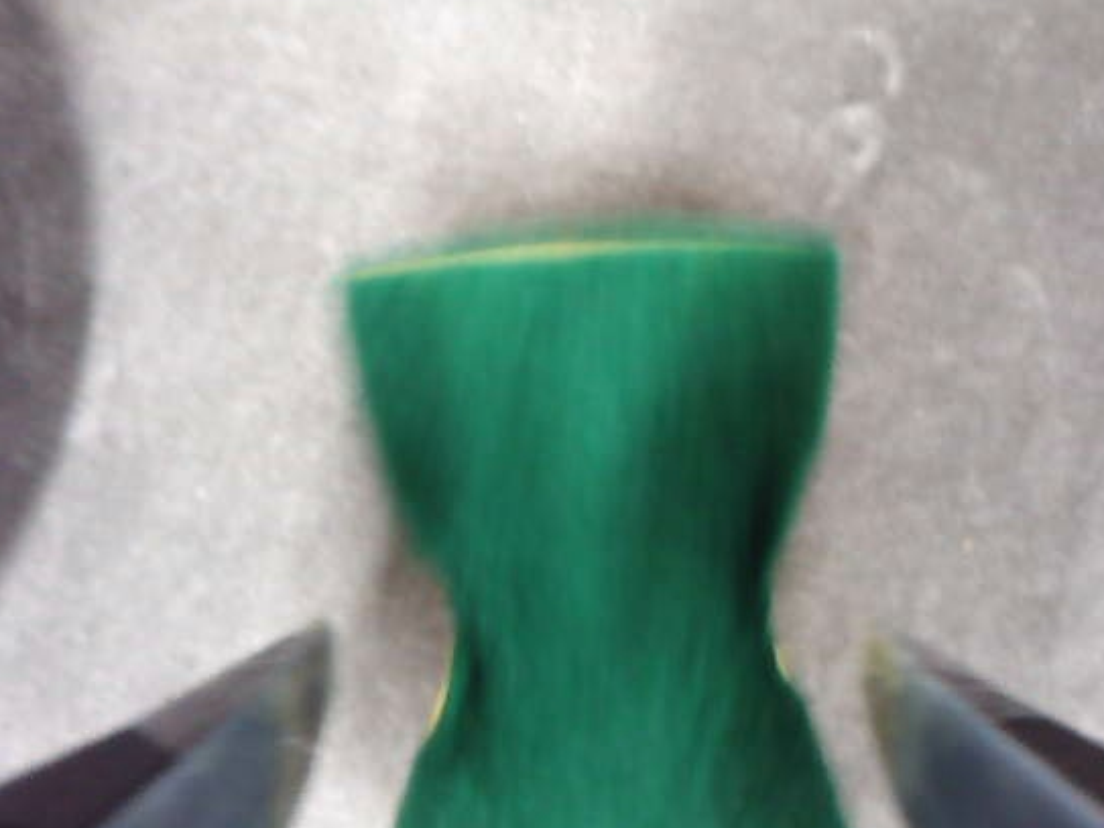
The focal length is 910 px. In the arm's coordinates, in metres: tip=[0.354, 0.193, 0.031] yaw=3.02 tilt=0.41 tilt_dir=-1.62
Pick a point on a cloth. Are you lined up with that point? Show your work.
Cloth: pixel (604, 631)
Going straight down, the gripper lands at: (598, 644)
Gap right in the image ~ 0.001 m
Gap up in the image ~ 0.004 m
Image right, in the arm's axes = (cos(yaw), sin(yaw)) = (cos(3.02), sin(3.02)) = (-0.993, 0.121)
Image up, in the arm's axes = (-sin(yaw), cos(yaw)) = (-0.121, -0.993)
Move = gap right * image right + gap up * image up = 0.001 * (-0.993, 0.121) + 0.004 * (-0.121, -0.993) = (-0.001, -0.004) m
Target = tip + move = (0.354, 0.193) + (-0.001, -0.004) = (0.353, 0.189) m
Distance to move = sqrt((-0.001)**2 + (-0.004)**2) = 0.004 m
Lined up (within 0.02 m)? 0.004 < 0.02, so yes
